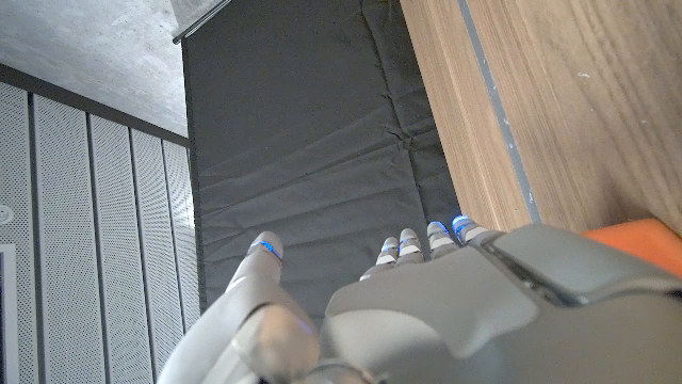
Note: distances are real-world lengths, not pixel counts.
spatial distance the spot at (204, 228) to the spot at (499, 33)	92.7 cm
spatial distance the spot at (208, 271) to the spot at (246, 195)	28.0 cm
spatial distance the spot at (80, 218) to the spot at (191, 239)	60.5 cm
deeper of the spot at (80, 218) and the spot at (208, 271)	the spot at (80, 218)
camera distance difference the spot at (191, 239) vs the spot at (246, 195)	88.0 cm
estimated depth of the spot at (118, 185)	132.2 cm
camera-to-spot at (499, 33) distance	21.2 cm
